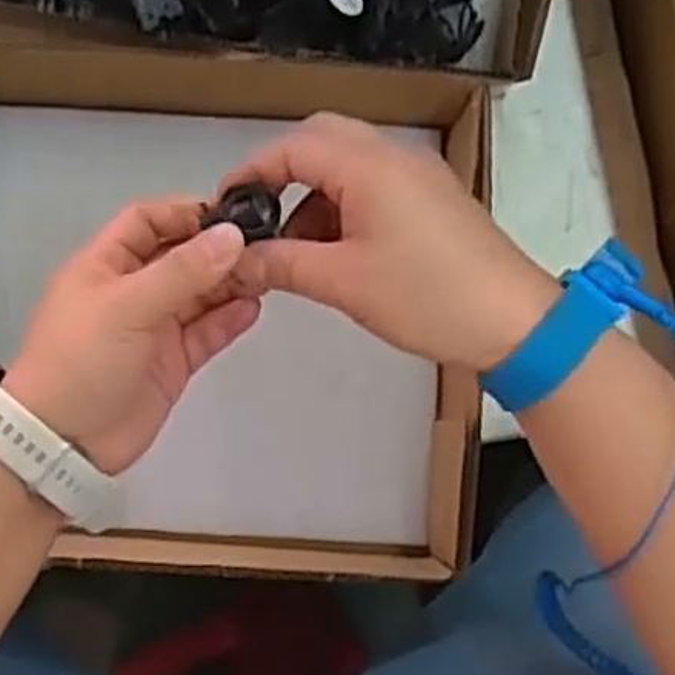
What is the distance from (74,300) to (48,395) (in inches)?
1.57

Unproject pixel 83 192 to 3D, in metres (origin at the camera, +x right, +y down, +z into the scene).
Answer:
(-0.137, -0.077, 0.544)

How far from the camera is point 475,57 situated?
57.1cm

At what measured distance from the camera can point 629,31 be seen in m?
0.584

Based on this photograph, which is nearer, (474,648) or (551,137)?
(474,648)

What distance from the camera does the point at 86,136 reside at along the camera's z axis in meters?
0.544

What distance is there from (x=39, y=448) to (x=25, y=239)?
207mm

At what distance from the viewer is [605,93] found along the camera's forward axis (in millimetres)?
588

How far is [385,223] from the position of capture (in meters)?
0.360

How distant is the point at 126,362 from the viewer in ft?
1.219

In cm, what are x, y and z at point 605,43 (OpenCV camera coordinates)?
(14.3, -15.9, 59.1)

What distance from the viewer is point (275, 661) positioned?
2.157 ft

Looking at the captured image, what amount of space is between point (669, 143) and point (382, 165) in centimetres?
25.9

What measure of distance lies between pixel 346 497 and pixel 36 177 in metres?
0.235

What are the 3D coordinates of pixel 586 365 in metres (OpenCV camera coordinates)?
(0.084, 0.010, 0.363)

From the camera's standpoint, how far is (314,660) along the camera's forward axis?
2.091 ft

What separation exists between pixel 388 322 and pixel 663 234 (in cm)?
26.9

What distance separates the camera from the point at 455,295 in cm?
35.5

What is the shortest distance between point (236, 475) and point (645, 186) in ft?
0.884
